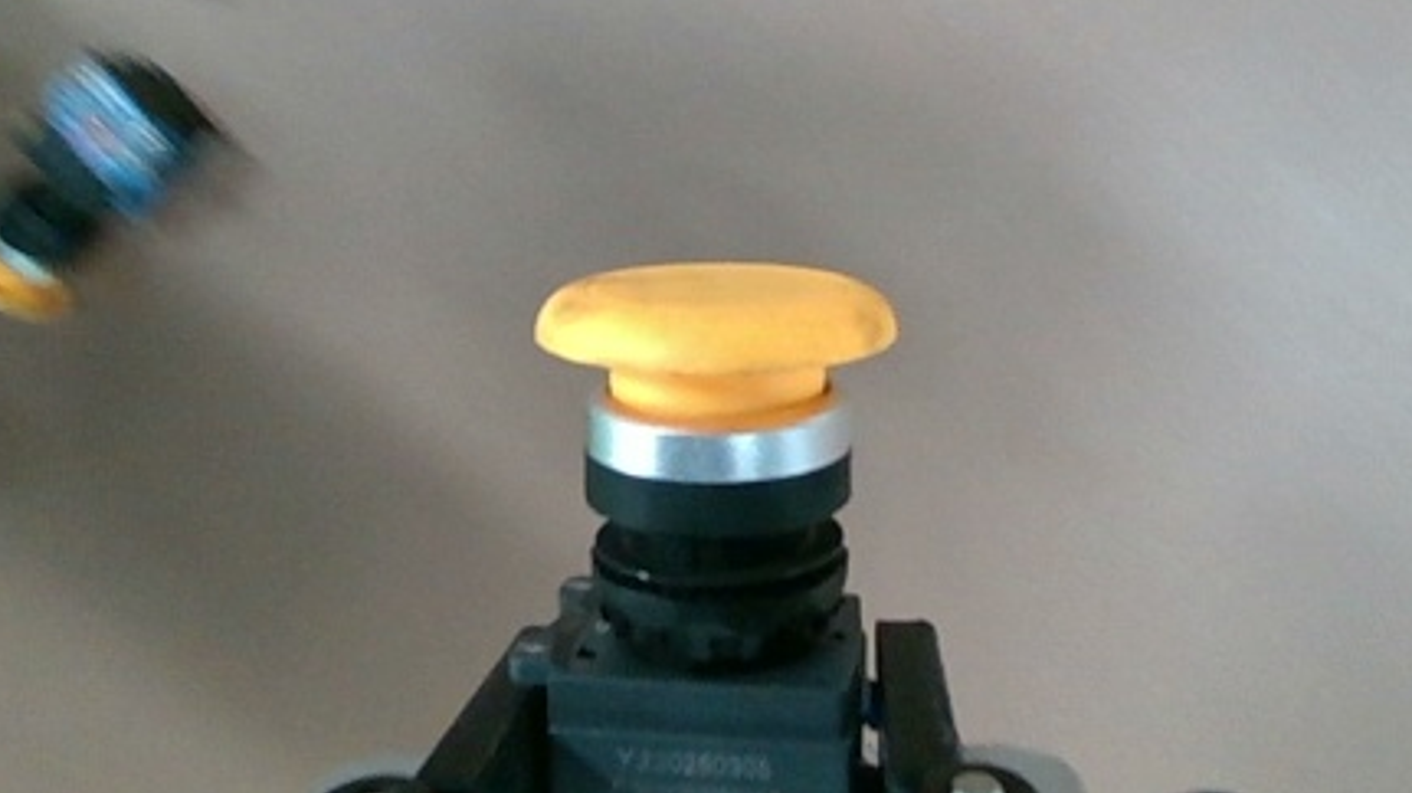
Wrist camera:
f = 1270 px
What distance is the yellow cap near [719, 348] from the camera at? 12.6 cm
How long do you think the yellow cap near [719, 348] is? 3.8 cm
